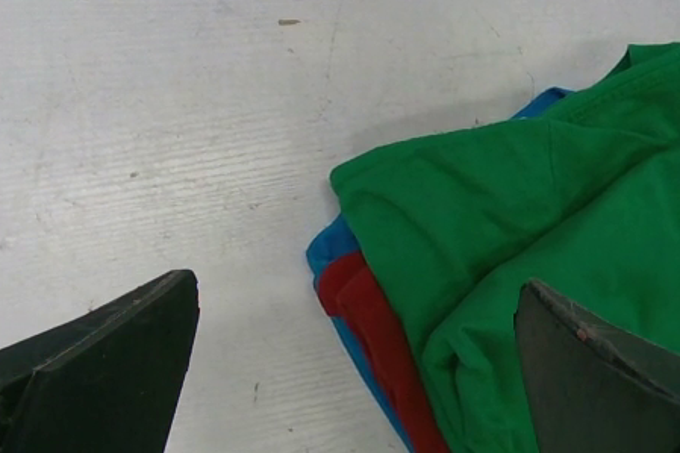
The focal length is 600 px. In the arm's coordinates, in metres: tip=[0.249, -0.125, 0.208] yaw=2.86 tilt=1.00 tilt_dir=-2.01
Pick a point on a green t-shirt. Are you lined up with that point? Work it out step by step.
Green t-shirt: at (597, 197)
Spot straight below the gripper: (286, 282)
Offset right in the picture: about 0.146 m
Offset up in the picture: about 0.043 m
Picture right, in the arm's axes = (cos(yaw), sin(yaw)) = (cos(2.86), sin(2.86)) = (-0.961, 0.278)
Picture up, in the arm's axes = (-sin(yaw), cos(yaw)) = (-0.278, -0.961)
Move = offset right * picture right + offset up * picture up = 0.146 * (-0.961, 0.278) + 0.043 * (-0.278, -0.961) = (-0.152, -0.001) m
Goal = tip + move = (0.249, -0.125) + (-0.152, -0.001) = (0.097, -0.126) m
Length of the move = sqrt((-0.152)^2 + (-0.001)^2) = 0.152 m
Lined up (within 0.02 m)? 0.152 >= 0.02, so no
